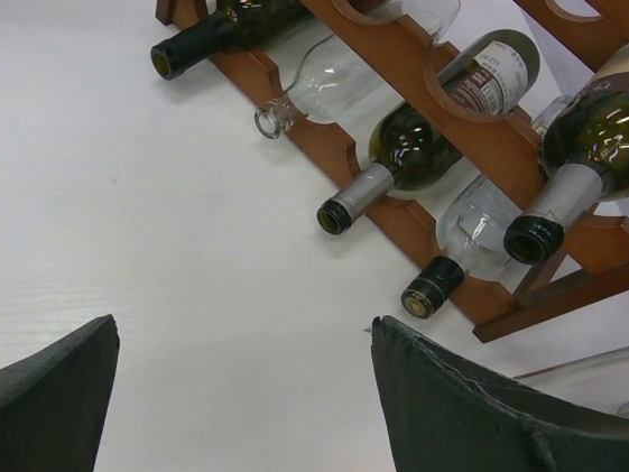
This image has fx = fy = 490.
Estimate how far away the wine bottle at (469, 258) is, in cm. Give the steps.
True span ~ 6.0 cm
Edges: (436, 238), (498, 277)
Apparent span = sqrt((498 - 436)**2 + (277 - 238)**2) = 73 px
Distance from the camera = focal length * true span / apparent span = 490 * 6.0 / 73 = 40.3 cm
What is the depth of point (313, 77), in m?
0.419
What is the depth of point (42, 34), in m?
0.418
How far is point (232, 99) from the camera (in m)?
0.450
